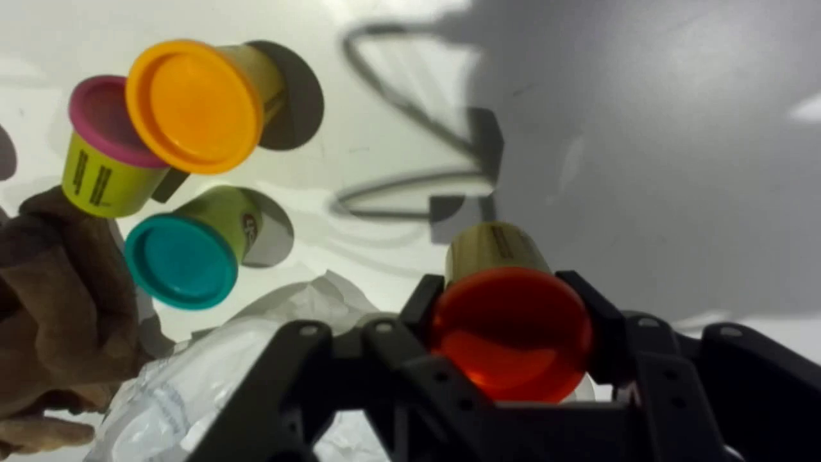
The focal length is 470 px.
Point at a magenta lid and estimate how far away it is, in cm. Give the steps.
Location: (98, 113)
Edges: (88, 79), (129, 164)
Apparent size = sqrt((129 - 88)^2 + (164 - 79)^2) = 94 px
Actual size ≈ 4.2 cm
Distance from the camera = focal length * actual size / apparent size = 470 * 4.2 / 94 = 21.0 cm
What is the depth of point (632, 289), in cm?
26.9
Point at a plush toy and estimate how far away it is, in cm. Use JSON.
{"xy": [72, 353], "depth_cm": 27.0}
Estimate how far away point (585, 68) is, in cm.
21.1
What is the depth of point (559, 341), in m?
0.137
